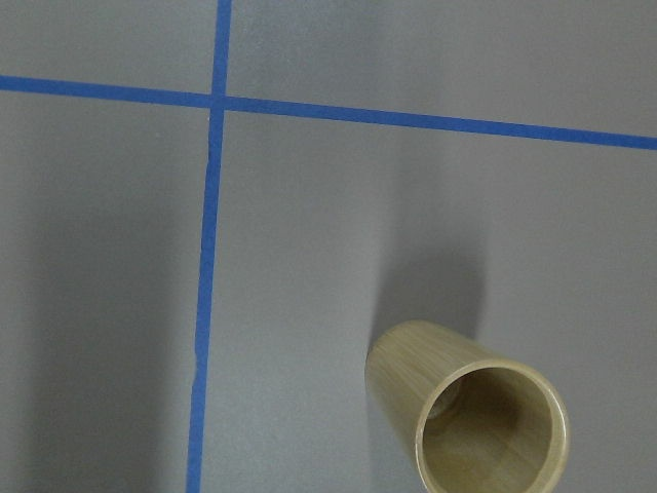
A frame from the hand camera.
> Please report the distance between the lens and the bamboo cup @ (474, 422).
roughly 13.0 in
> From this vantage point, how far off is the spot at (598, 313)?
roughly 15.0 in
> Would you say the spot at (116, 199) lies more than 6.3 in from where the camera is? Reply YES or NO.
YES
